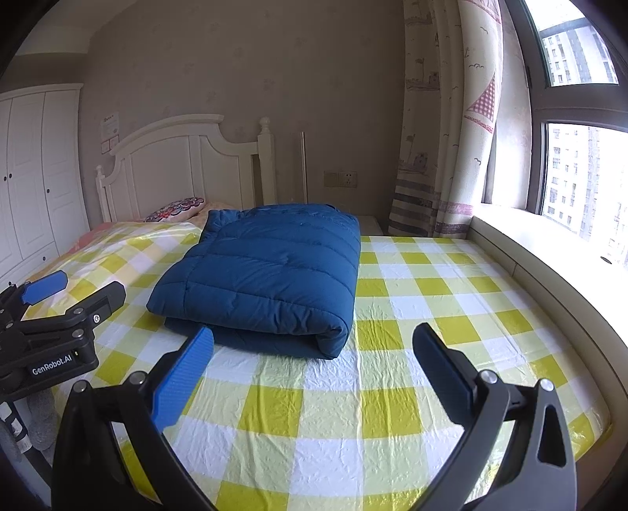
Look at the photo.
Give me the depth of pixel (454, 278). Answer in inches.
17.0 inches.
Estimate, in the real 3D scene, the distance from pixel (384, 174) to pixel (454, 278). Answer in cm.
93.6 centimeters.
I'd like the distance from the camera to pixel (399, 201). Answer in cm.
99.5 centimeters.
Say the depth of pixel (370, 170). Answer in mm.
1221 millimeters.
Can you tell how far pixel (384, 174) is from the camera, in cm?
122.0 centimeters.
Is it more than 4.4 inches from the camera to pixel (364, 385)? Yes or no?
Yes.
